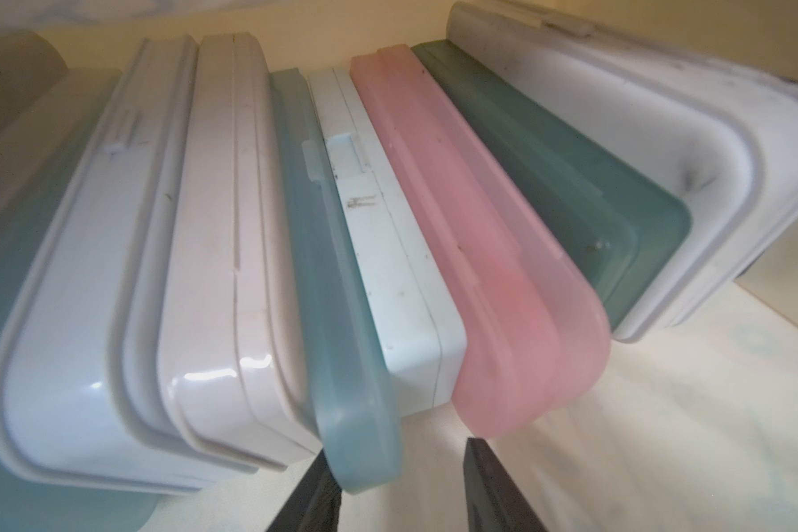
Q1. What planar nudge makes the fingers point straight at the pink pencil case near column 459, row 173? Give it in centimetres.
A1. 1.9cm right and 7.1cm up, roughly.

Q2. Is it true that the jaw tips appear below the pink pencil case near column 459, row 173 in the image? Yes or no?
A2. Yes.

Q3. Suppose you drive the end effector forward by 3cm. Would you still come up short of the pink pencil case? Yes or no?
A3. yes

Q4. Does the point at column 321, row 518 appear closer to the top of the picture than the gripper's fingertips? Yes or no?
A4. No.

